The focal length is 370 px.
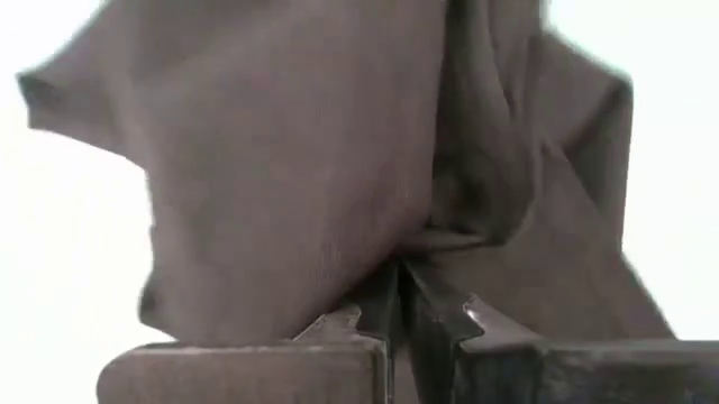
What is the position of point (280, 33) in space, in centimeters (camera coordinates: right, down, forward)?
(-2.7, -5.6, 11.7)

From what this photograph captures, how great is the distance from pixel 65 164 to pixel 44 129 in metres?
0.02

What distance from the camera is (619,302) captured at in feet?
0.46

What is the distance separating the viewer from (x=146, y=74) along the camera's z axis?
0.14 meters

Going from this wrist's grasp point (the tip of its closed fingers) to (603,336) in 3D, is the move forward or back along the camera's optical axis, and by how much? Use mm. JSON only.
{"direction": "forward", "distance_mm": 30}

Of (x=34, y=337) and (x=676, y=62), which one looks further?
(x=34, y=337)

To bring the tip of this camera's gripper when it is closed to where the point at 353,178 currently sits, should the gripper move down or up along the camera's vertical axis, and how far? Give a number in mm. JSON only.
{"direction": "up", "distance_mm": 27}

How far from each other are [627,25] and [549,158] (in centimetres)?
5.8

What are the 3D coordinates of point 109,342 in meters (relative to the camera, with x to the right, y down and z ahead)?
(-0.137, 0.075, 0.194)

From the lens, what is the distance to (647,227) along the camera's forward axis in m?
0.14

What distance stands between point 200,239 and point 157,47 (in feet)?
0.26

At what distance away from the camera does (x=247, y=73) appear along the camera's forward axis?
0.12 m

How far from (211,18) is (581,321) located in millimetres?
183

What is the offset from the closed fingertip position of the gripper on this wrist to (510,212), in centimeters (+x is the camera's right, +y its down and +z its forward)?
(4.4, -1.6, 2.2)

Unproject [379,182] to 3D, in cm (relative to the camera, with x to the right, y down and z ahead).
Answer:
(0.5, -0.7, 10.8)

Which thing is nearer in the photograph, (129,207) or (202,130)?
(202,130)

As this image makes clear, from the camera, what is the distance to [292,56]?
0.377ft

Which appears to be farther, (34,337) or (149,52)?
(34,337)

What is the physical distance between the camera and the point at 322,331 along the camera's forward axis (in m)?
0.06

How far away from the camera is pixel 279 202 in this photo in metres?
0.12

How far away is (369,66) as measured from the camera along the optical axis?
0.11 m

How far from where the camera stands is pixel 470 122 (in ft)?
0.42

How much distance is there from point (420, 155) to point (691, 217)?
11.3 cm

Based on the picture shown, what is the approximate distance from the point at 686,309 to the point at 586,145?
7.6 cm

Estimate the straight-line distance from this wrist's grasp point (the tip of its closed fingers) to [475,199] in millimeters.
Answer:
43
